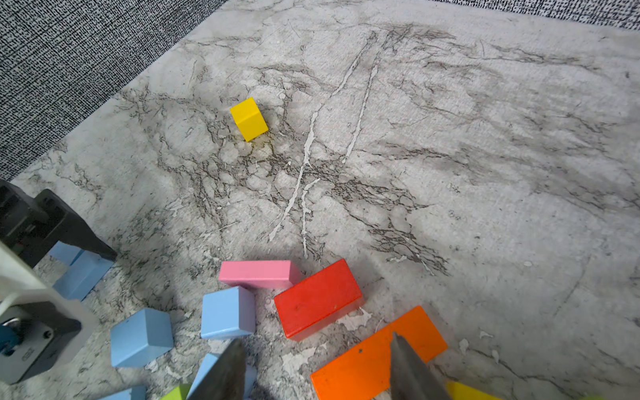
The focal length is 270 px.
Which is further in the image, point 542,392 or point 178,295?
point 178,295

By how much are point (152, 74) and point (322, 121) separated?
351mm

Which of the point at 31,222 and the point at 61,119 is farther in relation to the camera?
the point at 61,119

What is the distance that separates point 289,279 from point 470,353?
13.6 centimetres

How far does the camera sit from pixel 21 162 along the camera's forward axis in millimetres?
451

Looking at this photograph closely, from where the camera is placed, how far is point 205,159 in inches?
13.18

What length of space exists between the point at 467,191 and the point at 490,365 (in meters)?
0.13

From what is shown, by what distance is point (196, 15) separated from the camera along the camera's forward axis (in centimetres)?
58.2

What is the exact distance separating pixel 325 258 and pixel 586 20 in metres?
0.37

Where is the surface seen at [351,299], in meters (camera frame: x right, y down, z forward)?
(0.022, 0.065, 0.188)

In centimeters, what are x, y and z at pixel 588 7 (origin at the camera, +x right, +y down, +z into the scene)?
(28.8, -19.2, 28.9)

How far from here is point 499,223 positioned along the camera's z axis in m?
0.22

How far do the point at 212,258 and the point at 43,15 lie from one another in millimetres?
474

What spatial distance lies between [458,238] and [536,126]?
0.452 ft

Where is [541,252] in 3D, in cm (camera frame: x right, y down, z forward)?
(16.9, 3.8, 20.4)

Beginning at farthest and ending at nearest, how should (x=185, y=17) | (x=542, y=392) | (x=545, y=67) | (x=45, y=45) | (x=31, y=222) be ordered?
(x=185, y=17) → (x=45, y=45) → (x=545, y=67) → (x=31, y=222) → (x=542, y=392)

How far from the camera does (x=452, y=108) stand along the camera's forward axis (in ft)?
0.95

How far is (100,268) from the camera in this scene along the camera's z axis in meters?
0.27

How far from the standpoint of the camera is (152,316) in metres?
0.22

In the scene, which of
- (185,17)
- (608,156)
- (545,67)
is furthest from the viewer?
(185,17)

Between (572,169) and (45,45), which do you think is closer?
(572,169)

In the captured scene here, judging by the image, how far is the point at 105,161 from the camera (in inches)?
14.83

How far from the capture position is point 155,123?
0.40m
